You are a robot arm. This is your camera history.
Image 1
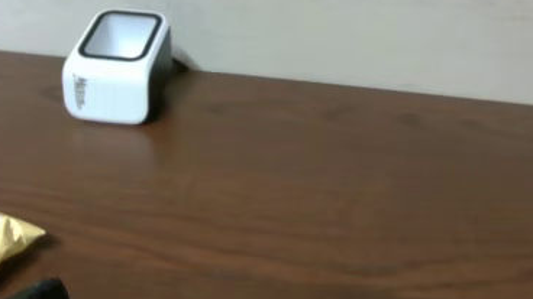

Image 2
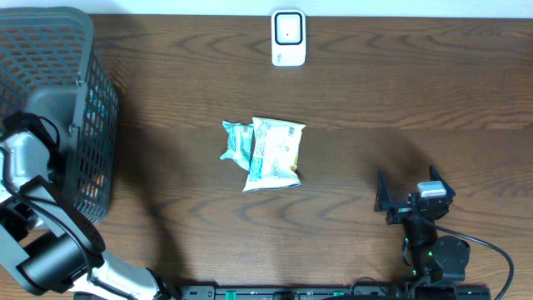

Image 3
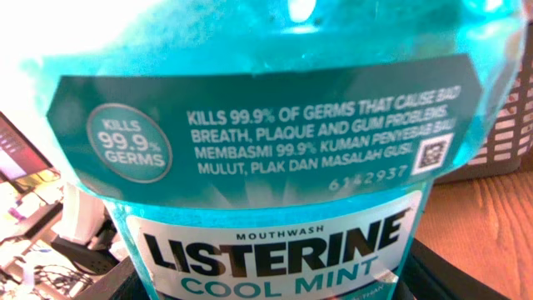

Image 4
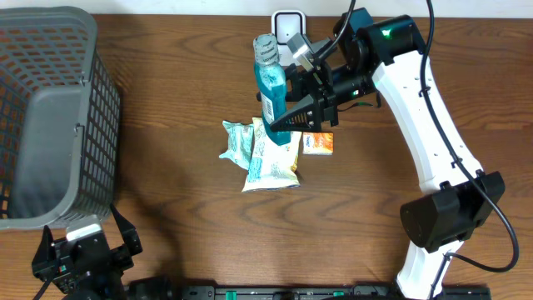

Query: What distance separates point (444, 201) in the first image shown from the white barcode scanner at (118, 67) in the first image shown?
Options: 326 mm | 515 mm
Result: 326 mm
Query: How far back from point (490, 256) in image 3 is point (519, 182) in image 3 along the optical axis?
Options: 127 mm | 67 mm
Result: 67 mm
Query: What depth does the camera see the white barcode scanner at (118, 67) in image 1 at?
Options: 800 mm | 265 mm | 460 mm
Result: 460 mm
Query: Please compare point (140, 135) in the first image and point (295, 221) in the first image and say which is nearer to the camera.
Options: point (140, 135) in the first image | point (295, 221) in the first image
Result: point (295, 221) in the first image
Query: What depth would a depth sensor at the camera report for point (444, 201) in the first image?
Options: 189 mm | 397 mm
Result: 397 mm
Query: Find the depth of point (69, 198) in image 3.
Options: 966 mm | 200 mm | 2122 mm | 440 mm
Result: 440 mm
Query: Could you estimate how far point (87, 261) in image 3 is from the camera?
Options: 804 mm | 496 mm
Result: 496 mm
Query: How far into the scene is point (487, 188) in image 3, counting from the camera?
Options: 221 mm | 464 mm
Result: 464 mm
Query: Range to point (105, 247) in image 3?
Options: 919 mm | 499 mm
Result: 499 mm
